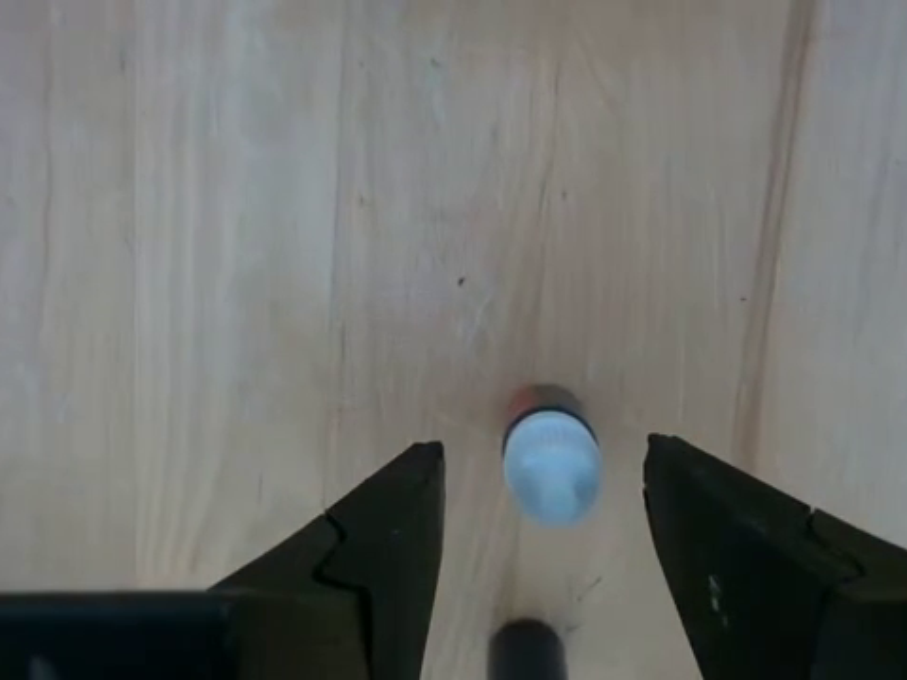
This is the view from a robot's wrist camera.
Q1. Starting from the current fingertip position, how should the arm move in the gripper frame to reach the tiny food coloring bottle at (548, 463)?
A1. 0.1cm to the right, 0.0cm down and 0.3cm back

